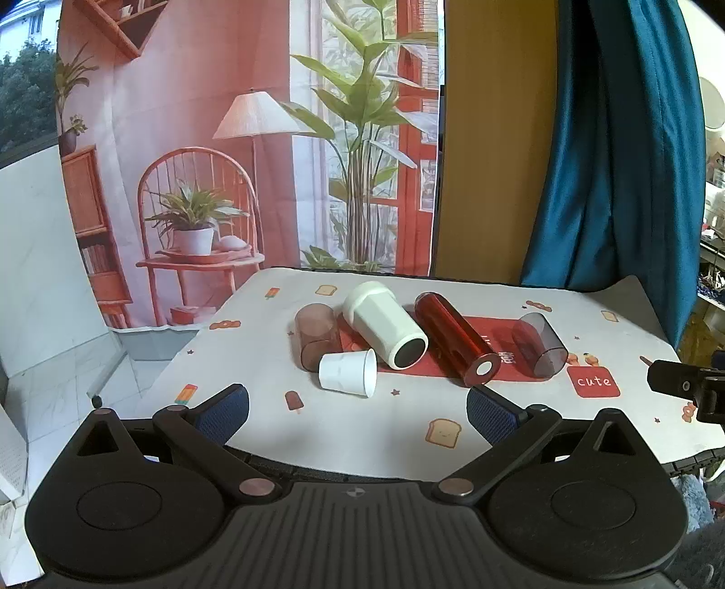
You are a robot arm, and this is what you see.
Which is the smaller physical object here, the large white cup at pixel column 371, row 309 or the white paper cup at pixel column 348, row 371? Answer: The white paper cup.
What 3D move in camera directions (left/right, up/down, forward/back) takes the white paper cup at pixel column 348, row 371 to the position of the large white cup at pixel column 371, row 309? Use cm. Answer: 3.3 cm to the right, 8.0 cm up, 8.2 cm forward.
